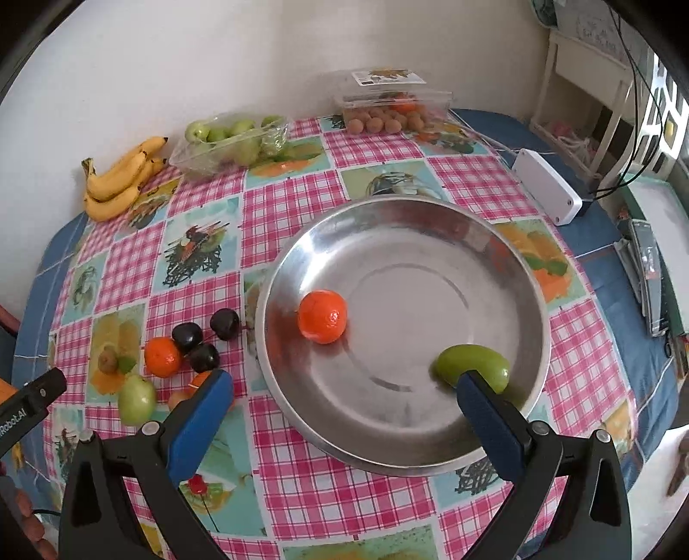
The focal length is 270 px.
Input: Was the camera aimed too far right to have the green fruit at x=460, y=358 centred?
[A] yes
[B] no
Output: B
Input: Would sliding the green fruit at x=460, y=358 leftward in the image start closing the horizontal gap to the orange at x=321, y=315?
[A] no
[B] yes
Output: B
